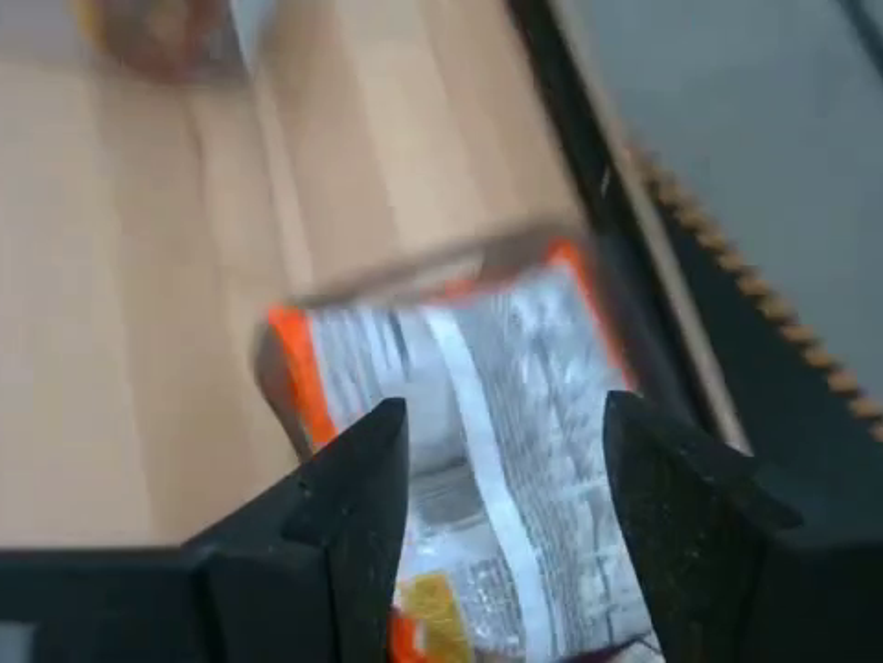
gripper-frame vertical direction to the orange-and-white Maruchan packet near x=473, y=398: down
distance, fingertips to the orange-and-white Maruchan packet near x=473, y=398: 7.2 centimetres
